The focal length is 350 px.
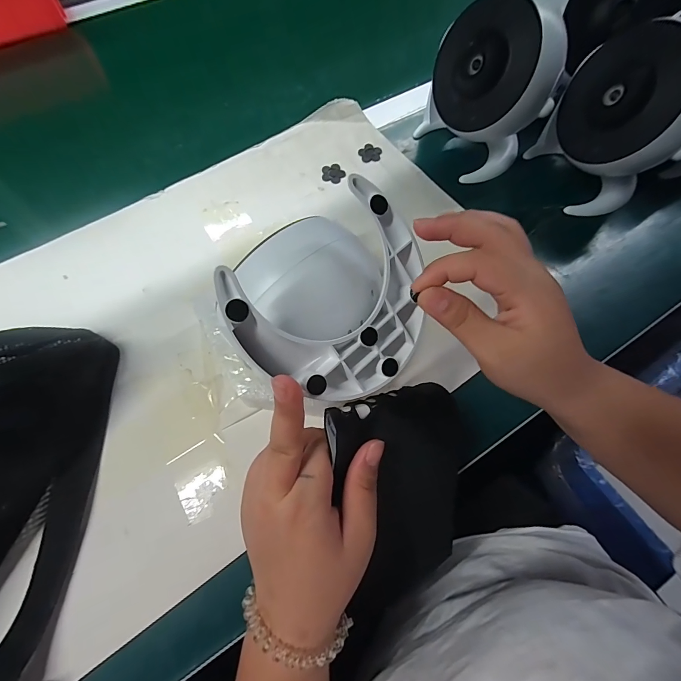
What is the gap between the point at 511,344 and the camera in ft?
0.619

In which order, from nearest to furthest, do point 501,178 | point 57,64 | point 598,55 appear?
point 598,55, point 501,178, point 57,64

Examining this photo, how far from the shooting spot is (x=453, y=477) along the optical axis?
0.828 feet

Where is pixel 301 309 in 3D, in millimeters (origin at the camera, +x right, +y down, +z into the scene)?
(-23, -18, 203)

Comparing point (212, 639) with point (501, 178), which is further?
point (501, 178)

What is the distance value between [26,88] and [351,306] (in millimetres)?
755

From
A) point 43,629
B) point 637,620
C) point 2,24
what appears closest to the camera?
point 637,620

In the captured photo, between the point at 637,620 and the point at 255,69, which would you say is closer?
the point at 637,620

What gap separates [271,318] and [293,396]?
5.0cm

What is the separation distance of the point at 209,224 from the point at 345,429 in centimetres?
27.3

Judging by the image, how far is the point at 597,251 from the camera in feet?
1.161

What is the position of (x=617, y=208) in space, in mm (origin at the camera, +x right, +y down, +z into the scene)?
(288, -137, 366)

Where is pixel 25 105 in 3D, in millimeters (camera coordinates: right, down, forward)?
(-532, -397, 595)

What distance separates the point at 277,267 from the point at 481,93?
10.59 inches

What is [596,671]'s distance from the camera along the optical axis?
176mm

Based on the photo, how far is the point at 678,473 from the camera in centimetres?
22.0

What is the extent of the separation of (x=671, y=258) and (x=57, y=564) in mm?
573

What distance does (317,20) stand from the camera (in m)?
0.504

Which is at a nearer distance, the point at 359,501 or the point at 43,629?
the point at 359,501

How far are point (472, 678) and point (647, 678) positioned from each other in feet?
0.266

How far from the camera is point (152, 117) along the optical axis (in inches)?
17.61

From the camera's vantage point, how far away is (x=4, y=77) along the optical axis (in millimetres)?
555

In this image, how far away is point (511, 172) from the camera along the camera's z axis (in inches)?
16.02
